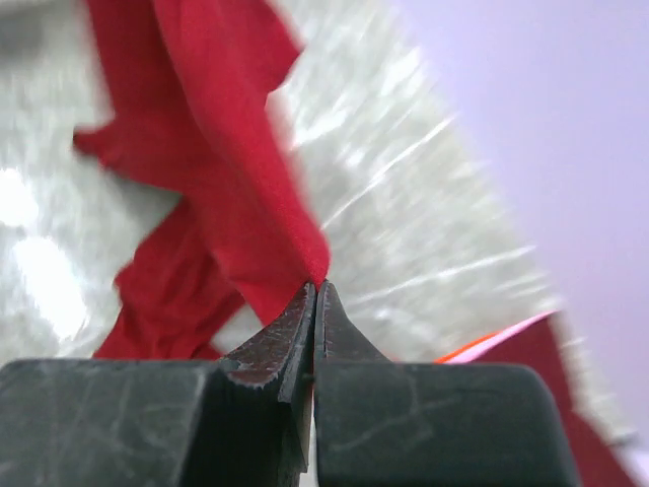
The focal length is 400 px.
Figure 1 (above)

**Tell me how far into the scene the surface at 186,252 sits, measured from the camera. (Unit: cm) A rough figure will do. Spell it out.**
forty-six centimetres

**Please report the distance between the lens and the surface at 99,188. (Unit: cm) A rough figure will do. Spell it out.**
forty-six centimetres

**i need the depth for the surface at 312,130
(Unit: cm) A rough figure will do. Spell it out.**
fifty-five centimetres

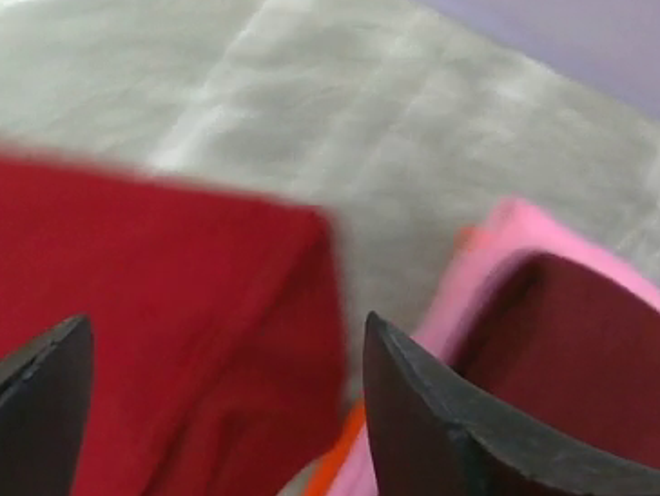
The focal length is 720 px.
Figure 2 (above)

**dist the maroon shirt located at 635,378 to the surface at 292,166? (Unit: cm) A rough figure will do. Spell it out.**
twelve centimetres

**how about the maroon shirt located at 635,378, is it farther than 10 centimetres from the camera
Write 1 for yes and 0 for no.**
1

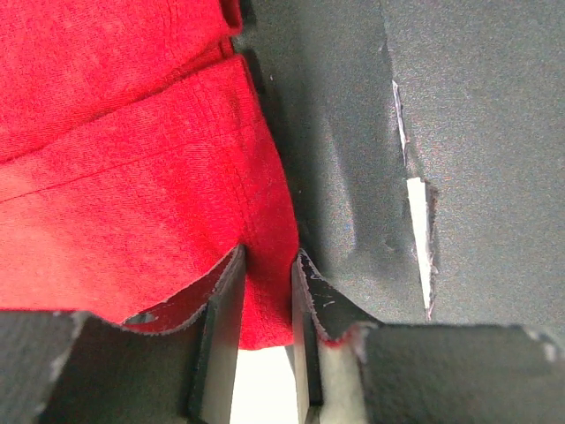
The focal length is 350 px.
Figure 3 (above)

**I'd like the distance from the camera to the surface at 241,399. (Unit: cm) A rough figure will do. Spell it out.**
eighteen centimetres

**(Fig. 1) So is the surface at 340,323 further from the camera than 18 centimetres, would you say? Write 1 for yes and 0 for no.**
0

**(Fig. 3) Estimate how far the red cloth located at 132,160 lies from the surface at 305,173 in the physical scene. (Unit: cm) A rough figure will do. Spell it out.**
seven centimetres

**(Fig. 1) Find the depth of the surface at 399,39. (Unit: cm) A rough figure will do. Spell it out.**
sixty-two centimetres

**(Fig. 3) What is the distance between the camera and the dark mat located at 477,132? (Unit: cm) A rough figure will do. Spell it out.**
twelve centimetres

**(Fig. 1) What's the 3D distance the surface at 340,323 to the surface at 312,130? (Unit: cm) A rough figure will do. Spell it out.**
forty-eight centimetres

